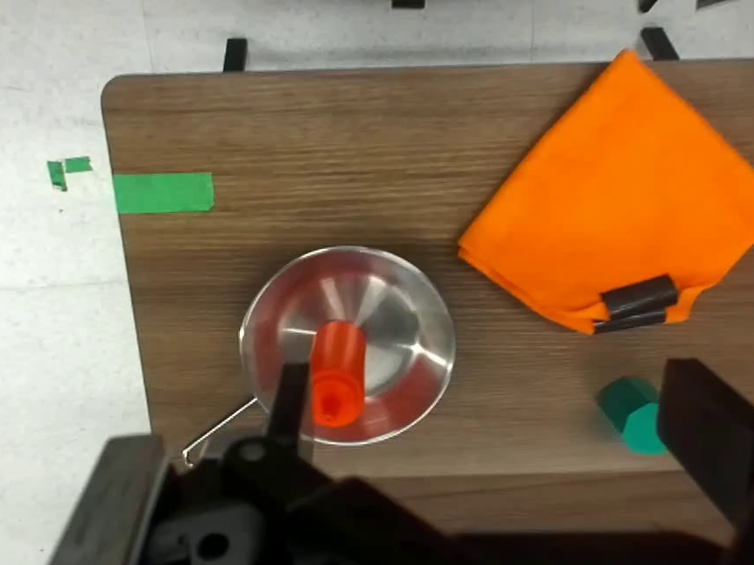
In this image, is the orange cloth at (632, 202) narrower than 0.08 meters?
no

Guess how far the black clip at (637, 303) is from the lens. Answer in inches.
15.6 inches, roughly.

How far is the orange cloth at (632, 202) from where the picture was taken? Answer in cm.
The camera is 38.4 centimeters from the orange cloth at (632, 202).

